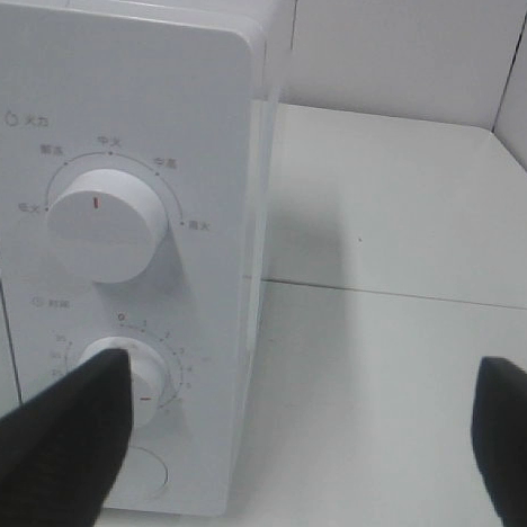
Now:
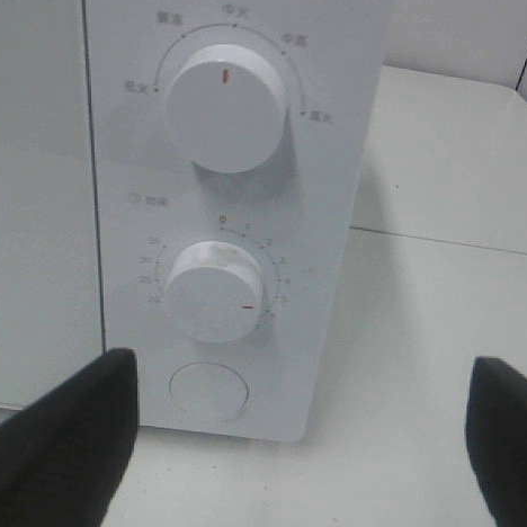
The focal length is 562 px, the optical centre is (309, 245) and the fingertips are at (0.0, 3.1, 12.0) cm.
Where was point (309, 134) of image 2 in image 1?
[190, 241]
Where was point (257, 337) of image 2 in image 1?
[167, 420]
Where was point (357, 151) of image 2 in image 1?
[237, 253]
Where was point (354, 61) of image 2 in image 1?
[221, 178]
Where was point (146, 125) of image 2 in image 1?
[42, 239]
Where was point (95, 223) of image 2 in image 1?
[5, 325]
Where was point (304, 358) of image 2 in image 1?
[216, 438]
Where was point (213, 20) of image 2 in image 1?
[90, 150]
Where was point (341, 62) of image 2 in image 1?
[210, 179]
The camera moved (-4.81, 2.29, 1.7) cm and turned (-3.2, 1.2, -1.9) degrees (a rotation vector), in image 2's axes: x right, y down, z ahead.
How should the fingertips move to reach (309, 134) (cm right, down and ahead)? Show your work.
Match in image 1: (190, 241)
Lens distortion: small
Without the rotation = (190, 241) rotated by (3.2, -1.2, 1.9) degrees = (178, 205)
Shift in x = 178 - 309 = -131 px
Pixels from centre = 178 - 309 = -131 px
Depth = (focal length * move right - pixels from centre * move ahead) / shift = (562 * (-4.81) - (-131) * 1.7) / (-131) = (-2703.22 - (-222.7)) / (-131) = -2480.52 / (-131) = 18.9 cm
Right of the camera = (x - centre x) * depth / focal length = (309 - 309) * 18.9 / 562 = 0.0 cm
Down from the camera = (y - centre y) * depth / focal length = (134 - 245) * 18.9 / 562 = -3.7 cm
Offset = (right, down, depth) - fingertips = (0.0, -3.7, 18.9) - (0.0, 3.1, 12.0) = (0.0, -6.8, 6.9) cm
Between the fingers? no
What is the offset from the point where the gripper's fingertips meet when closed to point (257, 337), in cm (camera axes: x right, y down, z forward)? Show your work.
Match in image 1: (167, 420)
Lens distortion: small
Without the rotation = (167, 420) rotated by (3.2, -1.2, 1.9) degrees = (152, 382)
Shift in x = 152 - 257 = -105 px
Pixels from centre = 152 - 309 = -157 px
Depth = (focal length * move right - pixels from centre * move ahead) / shift = (562 * (-4.81) - (-157) * 1.7) / (-105) = (-2703.22 - (-266.9)) / (-105) = -2436.32 / (-105) = 23.2 cm
Right of the camera = (x - centre x) * depth / focal length = (257 - 309) * 23.2 / 562 = -2.1 cm
Down from the camera = (y - centre y) * depth / focal length = (337 - 245) * 23.2 / 562 = 3.8 cm
Offset = (right, down, depth) - fingertips = (-2.1, 3.8, 23.2) - (0.0, 3.1, 12.0) = (-2.1, 0.7, 11.2) cm
Between the fingers? no
